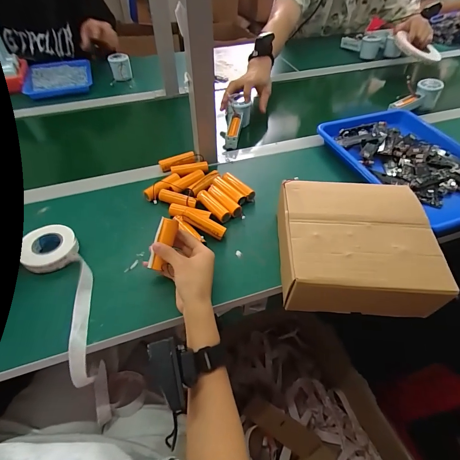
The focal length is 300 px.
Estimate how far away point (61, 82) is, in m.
0.850
